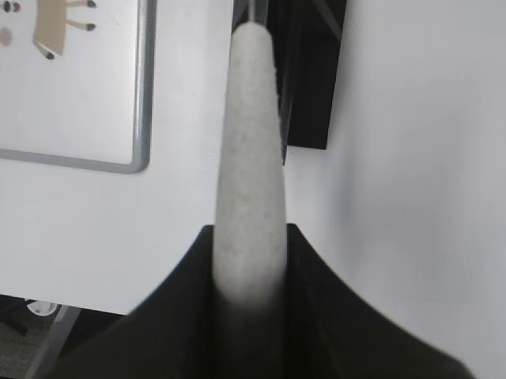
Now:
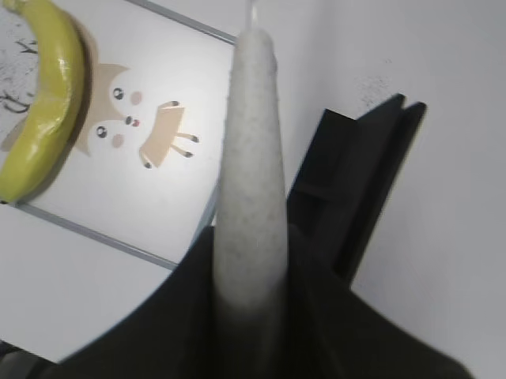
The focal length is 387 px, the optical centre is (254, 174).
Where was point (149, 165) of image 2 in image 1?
[51, 55]
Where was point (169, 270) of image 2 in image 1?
[119, 174]
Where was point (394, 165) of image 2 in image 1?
out of view
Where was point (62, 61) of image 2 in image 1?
out of view
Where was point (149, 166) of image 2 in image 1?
[52, 56]
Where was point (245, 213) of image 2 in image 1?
moved
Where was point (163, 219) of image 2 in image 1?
[89, 116]
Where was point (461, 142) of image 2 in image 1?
out of view
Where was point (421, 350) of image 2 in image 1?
on the gripper
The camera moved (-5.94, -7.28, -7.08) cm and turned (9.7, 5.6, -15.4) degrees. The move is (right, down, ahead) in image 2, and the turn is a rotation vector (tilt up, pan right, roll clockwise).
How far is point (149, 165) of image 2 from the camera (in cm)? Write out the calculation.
In image 1: (51, 55)
Lens distortion: small
Corrected for the turn = (51, 55) rotated by (-9.7, -5.6, 15.4) degrees = (43, 65)
Shift in x = 43 − 149 = -106 px
Pixels from centre = 43 − 254 = -211 px
Depth = (focal length × move right − pixels from centre × move ahead) ÷ shift = (387 × (-5.94) − (-211) × (-7.08)) ÷ (-106) = (-2298.78 − 1493.88) ÷ (-106) = -3792.66 ÷ (-106) = 35.8 cm
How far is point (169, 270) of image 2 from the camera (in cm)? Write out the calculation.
In image 1: (119, 174)
Lens distortion: small
Corrected for the turn = (119, 174) rotated by (-9.7, -5.6, 15.4) degrees = (70, 198)
Shift in x = 70 − 169 = -99 px
Pixels from centre = 70 − 254 = -184 px
Depth = (focal length × move right − pixels from centre × move ahead) ÷ shift = (387 × (-5.94) − (-184) × (-7.08)) ÷ (-99) = (-2298.78 − 1302.72) ÷ (-99) = -3601.5 ÷ (-99) = 36.4 cm
